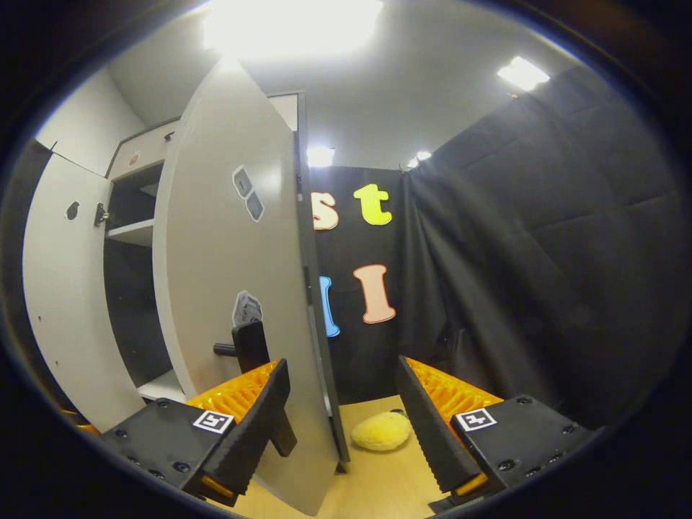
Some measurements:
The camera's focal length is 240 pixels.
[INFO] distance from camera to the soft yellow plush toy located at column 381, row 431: 47 cm.
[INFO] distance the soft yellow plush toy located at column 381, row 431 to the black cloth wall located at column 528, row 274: 72 cm.
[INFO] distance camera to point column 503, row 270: 71 cm.
